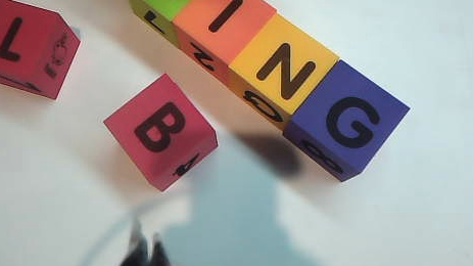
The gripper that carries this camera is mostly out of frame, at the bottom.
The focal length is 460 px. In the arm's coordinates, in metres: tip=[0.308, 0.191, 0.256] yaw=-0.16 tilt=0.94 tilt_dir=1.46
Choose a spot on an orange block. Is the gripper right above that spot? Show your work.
Orange block: at (217, 25)
Going straight down, the gripper lands at: (205, 261)
Offset right in the picture ≈ 0.009 m
Offset up in the picture ≈ 0.144 m
Picture right, in the arm's axes = (cos(yaw), sin(yaw)) = (cos(-0.16), sin(-0.16)) = (0.987, -0.159)
Picture up, in the arm's axes = (-sin(yaw), cos(yaw)) = (0.159, 0.987)
Move = offset right × picture right + offset up × picture up = 0.009 × (0.987, -0.159) + 0.144 × (0.159, 0.987) = (0.032, 0.141) m
Target = tip + move = (0.308, 0.191) + (0.032, 0.141) = (0.340, 0.332) m
Distance to move = √(0.032² + 0.141²) = 0.145 m
Lined up (within 0.02 m)? 0.145 ≥ 0.02, so no
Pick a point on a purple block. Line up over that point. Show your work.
Purple block: at (347, 117)
Going straight down, the gripper lands at: (205, 261)
Offset right in the picture ≈ 0.088 m
Offset up in the picture ≈ 0.082 m
Picture right, in the arm's axes = (cos(yaw), sin(yaw)) = (cos(-0.16), sin(-0.16)) = (0.987, -0.159)
Picture up, in the arm's axes = (-sin(yaw), cos(yaw)) = (0.159, 0.987)
Move = offset right × picture right + offset up × picture up = 0.088 × (0.987, -0.159) + 0.082 × (0.159, 0.987) = (0.100, 0.067) m
Target = tip + move = (0.308, 0.191) + (0.100, 0.067) = (0.408, 0.258) m
Distance to move = √(0.100² + 0.067²) = 0.120 m
Lined up to begin with (within 0.02 m)? 0.120 ≥ 0.02, so no
